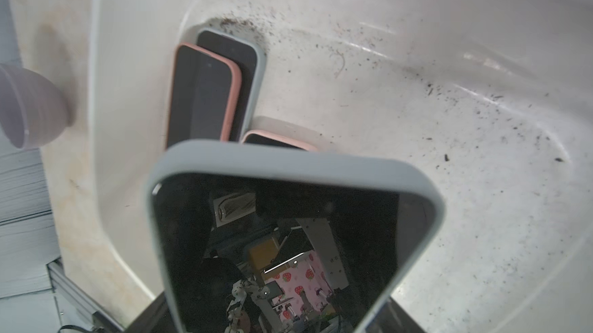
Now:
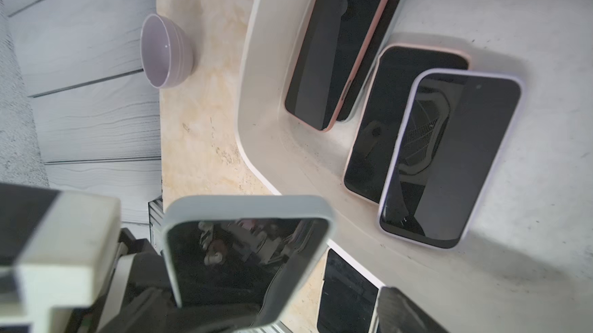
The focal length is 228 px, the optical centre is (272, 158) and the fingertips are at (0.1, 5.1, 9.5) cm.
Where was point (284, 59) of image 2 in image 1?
[155, 130]
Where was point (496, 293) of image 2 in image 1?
out of view
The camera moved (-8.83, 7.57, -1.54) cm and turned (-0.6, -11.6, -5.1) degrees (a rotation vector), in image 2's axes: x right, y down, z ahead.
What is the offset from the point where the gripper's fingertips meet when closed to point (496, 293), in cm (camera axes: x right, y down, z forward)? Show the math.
Match in image 1: out of view, so can't triangulate
Depth by eye ≈ 19.7 cm
Right of the camera ≈ 19.5 cm
Down from the camera ≈ 10.8 cm
From the fingertips = (right, down, depth) - fingertips = (19.5, 10.8, 19.7) - (0.1, 5.1, 9.5) = (19.4, 5.7, 10.2) cm
Would closing now pinch that exact spot? no
